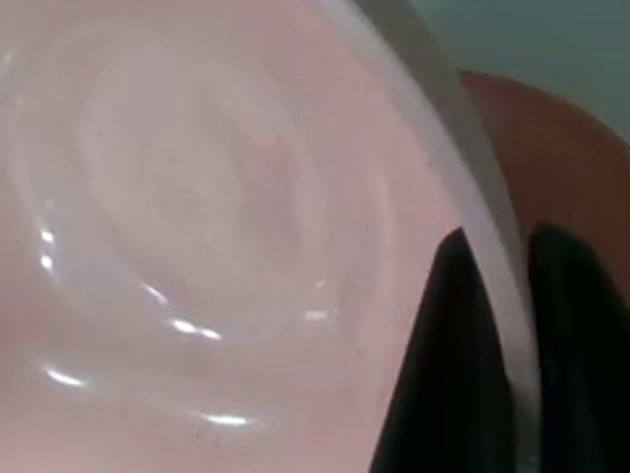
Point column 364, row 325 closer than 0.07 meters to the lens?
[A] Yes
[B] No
B
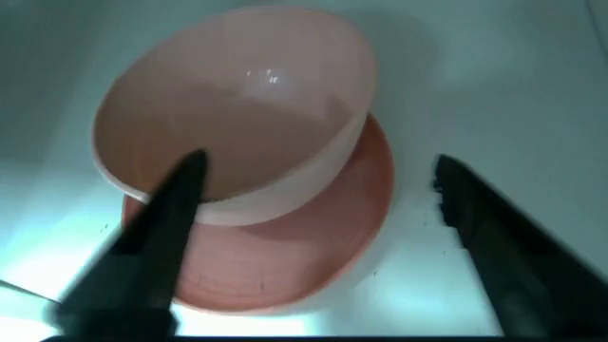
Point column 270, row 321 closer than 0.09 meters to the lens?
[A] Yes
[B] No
B
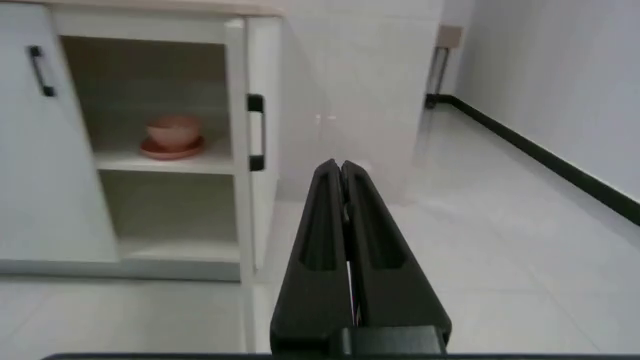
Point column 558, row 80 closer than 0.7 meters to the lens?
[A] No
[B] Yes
A
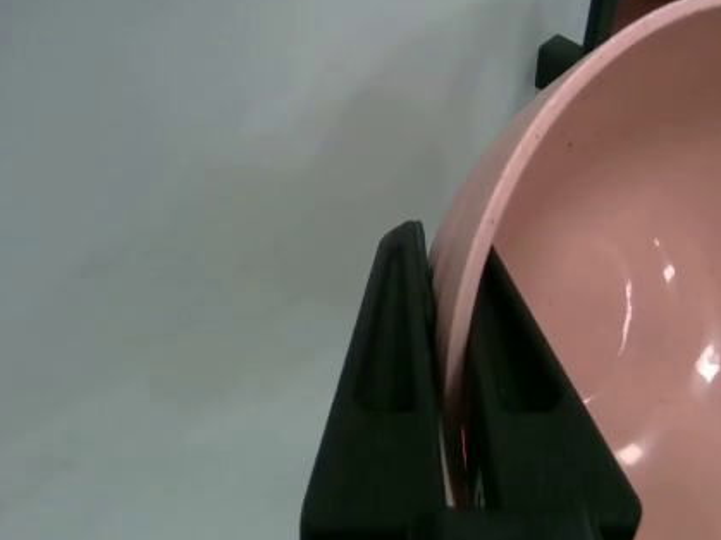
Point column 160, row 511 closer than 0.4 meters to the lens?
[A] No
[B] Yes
B
